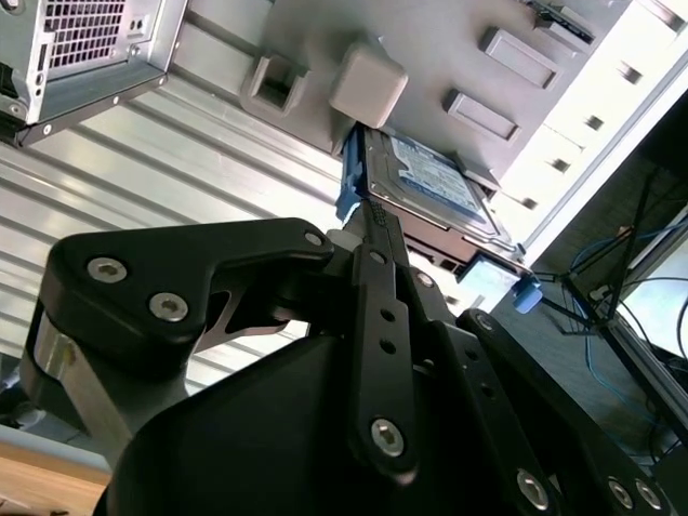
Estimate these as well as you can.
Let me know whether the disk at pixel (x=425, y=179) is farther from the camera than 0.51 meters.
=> no
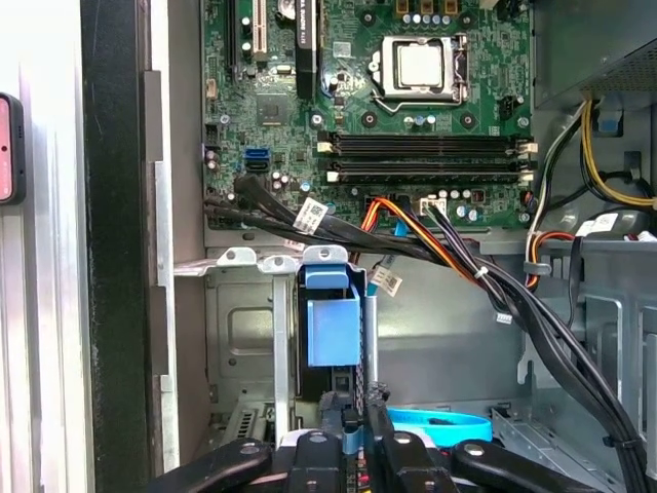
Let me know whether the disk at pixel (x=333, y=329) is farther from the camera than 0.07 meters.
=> yes
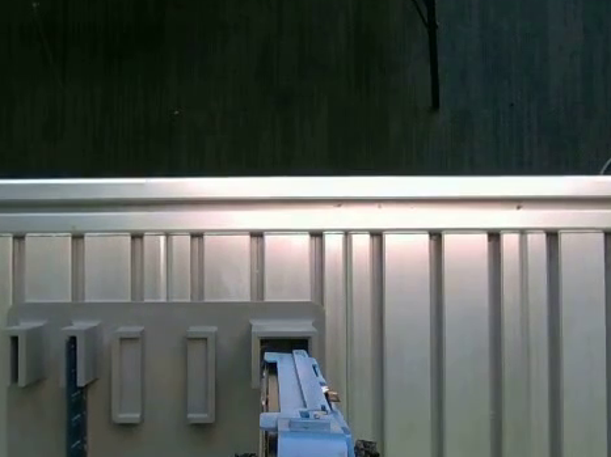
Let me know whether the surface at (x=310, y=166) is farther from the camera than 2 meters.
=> no
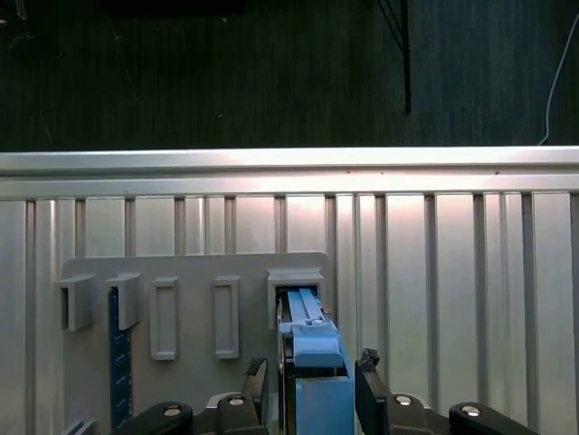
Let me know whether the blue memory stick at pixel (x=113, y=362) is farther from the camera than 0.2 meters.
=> yes
